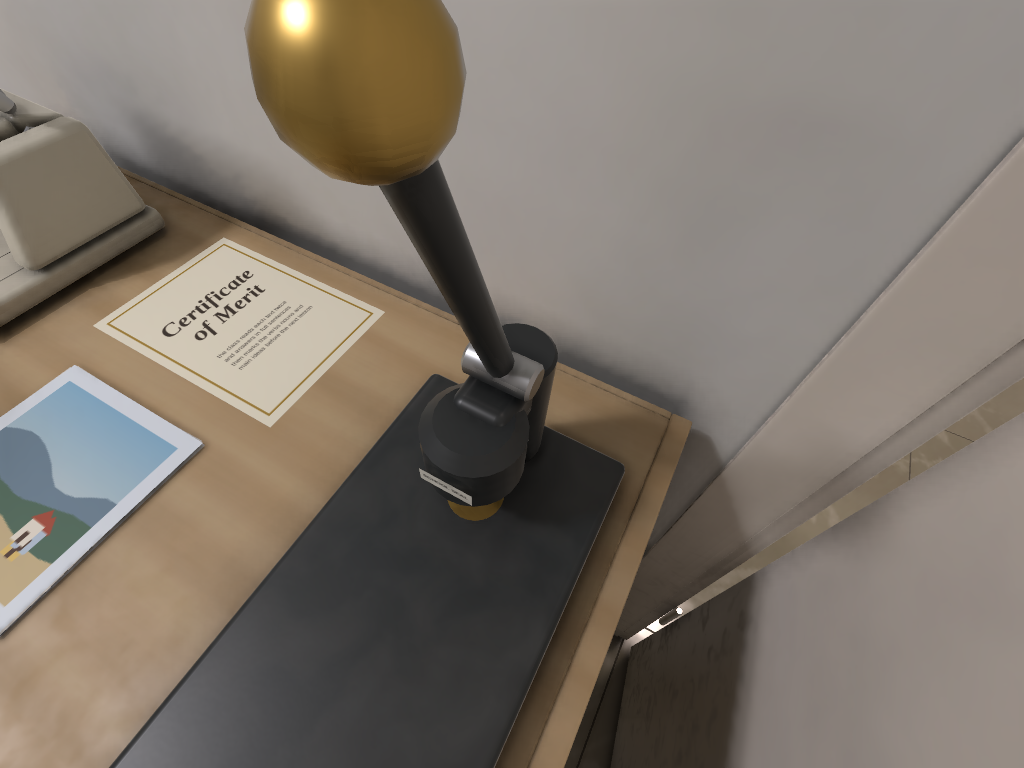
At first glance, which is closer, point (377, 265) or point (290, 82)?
point (290, 82)

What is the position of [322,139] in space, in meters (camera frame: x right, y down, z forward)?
(-0.033, -0.043, 0.085)

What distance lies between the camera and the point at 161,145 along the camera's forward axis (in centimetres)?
54.2

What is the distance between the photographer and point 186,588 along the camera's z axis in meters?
0.31

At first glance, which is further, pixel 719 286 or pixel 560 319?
pixel 560 319

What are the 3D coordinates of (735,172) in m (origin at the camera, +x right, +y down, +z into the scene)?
(0.126, -0.119, 0.274)

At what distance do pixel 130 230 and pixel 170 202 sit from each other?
81mm

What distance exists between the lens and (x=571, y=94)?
0.942ft

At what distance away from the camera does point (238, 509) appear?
0.34 metres

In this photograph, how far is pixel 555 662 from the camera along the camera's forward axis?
29.9 cm

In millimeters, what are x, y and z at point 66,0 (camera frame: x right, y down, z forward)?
(-409, -352, 446)

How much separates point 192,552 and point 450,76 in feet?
1.17

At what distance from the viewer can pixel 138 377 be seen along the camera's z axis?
1.331ft

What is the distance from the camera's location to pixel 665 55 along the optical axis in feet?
0.82

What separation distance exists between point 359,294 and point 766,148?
0.36m

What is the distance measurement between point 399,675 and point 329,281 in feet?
1.18

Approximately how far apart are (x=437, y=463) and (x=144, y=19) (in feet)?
1.56

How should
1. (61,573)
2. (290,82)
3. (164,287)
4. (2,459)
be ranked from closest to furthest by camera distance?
(290,82), (61,573), (2,459), (164,287)

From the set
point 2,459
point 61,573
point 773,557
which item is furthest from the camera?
point 773,557

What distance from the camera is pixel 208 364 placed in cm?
41.7

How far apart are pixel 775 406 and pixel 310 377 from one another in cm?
38.1

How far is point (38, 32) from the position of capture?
0.50 metres
